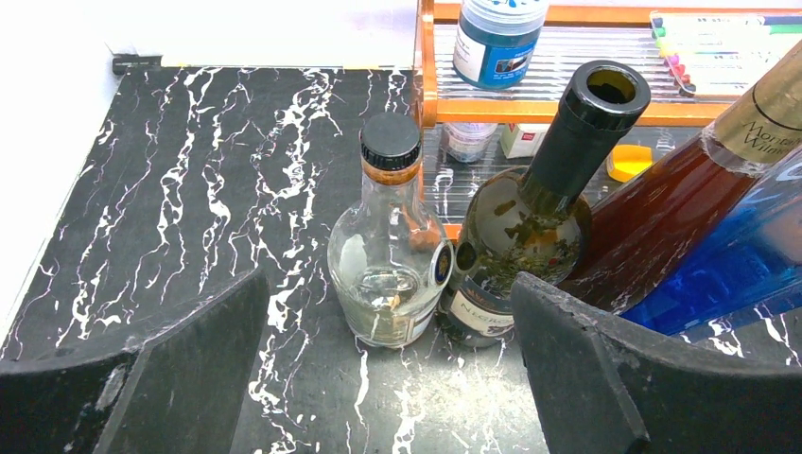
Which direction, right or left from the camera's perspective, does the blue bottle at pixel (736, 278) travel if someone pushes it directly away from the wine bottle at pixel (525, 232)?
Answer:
right
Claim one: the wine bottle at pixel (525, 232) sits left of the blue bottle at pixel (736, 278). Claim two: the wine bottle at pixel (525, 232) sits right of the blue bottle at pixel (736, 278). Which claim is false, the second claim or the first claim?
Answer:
the second claim
